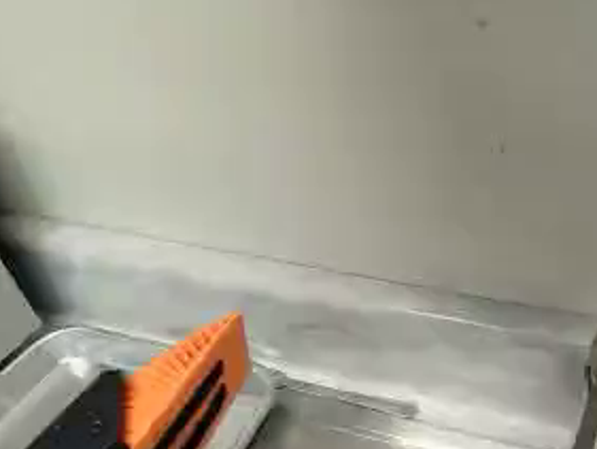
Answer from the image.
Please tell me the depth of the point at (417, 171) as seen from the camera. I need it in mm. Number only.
329

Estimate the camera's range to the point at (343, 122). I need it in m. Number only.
0.34

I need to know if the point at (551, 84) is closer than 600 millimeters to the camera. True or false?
true

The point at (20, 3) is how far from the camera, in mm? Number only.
405

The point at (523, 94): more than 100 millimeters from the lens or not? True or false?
true

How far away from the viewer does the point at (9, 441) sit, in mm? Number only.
479

